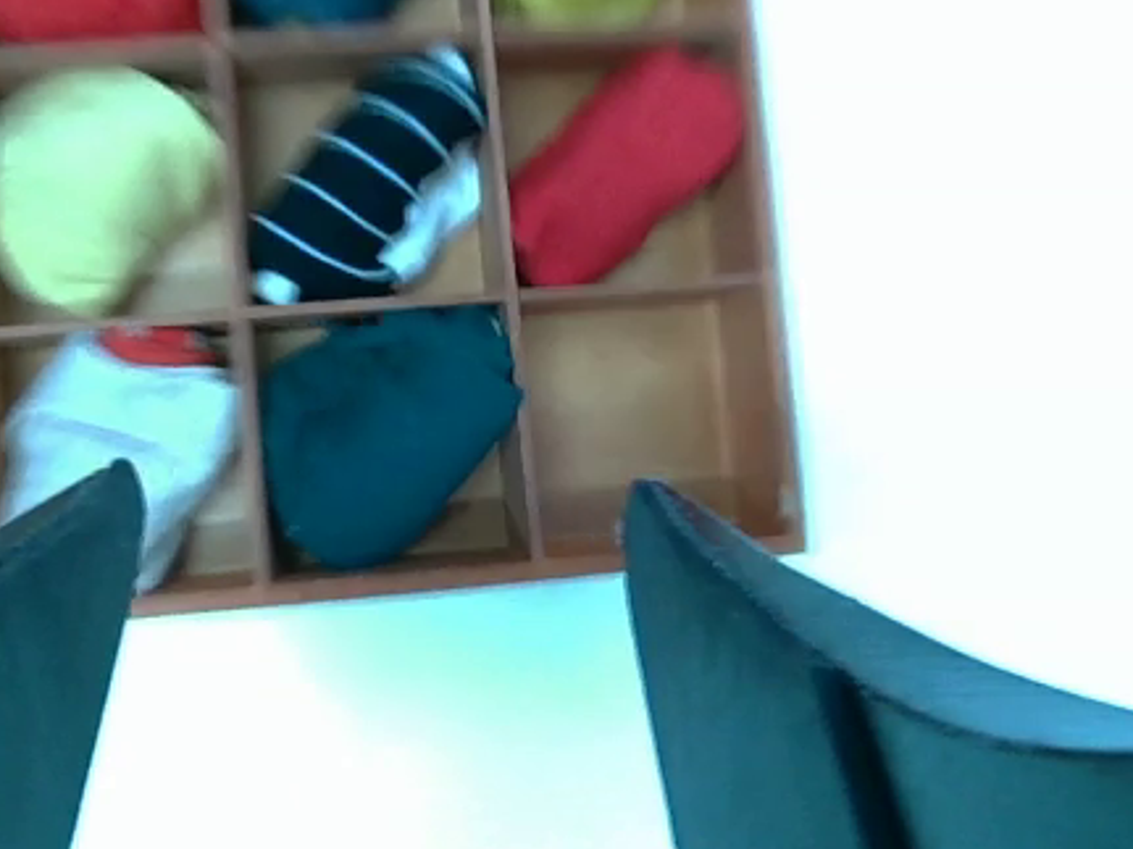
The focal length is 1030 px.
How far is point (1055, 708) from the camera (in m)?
0.072
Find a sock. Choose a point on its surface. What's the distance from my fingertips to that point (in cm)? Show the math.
Where the fingertips would meet: pixel (381, 497), depth ≈ 14.9 cm
Sock: pixel (382, 182), depth ≈ 32.1 cm
Ahead = object depth − fingertip depth = 32.1 − 14.9 = 17.2 cm
Right of the fingertips ≈ -0.6 cm
Down from the fingertips ≈ -7.8 cm
Distance = √(ahead² + right² + down²) = √(17.2² + (-0.6)² + (-7.8)²) = 18.9 cm
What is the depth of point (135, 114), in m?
0.315
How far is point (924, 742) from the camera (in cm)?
6.2
